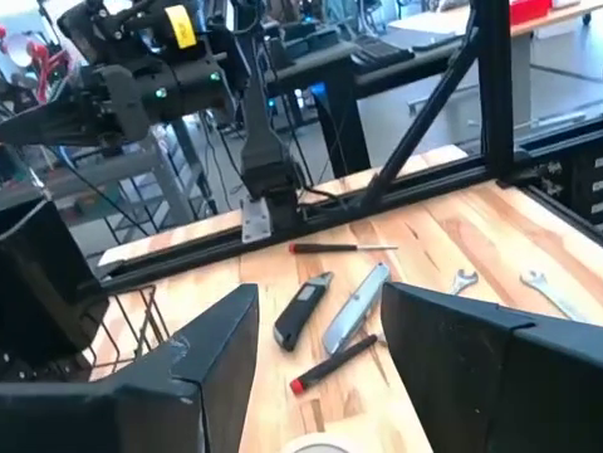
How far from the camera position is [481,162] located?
0.700 m

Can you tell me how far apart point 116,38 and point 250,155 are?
0.302m

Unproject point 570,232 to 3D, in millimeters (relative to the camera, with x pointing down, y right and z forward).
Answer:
(7, 343, 523)

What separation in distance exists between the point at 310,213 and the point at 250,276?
0.531ft

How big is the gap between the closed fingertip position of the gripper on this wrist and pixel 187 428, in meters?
0.062

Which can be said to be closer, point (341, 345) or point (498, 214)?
point (341, 345)

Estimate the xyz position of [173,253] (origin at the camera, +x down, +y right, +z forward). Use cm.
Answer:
(5.0, -23.7, 74.8)

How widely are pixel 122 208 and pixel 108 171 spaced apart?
39.9 cm

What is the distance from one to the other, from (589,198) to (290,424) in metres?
0.637

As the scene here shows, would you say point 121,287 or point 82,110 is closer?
point 82,110

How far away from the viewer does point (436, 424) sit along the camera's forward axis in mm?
82

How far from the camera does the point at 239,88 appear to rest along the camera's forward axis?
1.517 ft

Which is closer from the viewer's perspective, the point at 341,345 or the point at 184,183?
the point at 341,345

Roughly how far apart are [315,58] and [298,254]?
689 mm

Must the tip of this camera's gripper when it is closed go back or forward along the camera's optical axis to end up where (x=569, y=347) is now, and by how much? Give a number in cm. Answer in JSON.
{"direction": "back", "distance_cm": 5.8}

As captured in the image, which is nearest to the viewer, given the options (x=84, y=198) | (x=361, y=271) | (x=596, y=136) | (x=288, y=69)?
(x=361, y=271)

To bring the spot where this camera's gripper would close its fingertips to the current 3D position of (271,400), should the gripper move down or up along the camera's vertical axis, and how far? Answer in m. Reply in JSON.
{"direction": "down", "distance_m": 0.164}

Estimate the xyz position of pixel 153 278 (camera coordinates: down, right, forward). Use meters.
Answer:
(0.091, -0.259, 0.705)

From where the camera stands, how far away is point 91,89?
1.069 feet

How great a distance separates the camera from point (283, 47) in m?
1.169

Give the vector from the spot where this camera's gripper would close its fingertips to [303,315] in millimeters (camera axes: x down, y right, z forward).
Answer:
(89, -5, 392)

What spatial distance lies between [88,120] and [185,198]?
2.133 m

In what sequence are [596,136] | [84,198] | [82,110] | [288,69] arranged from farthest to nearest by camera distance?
1. [84,198]
2. [288,69]
3. [596,136]
4. [82,110]

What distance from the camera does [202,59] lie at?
0.400m

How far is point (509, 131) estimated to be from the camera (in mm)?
641

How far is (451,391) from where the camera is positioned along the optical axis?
76 millimetres

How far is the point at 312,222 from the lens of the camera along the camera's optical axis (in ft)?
2.271
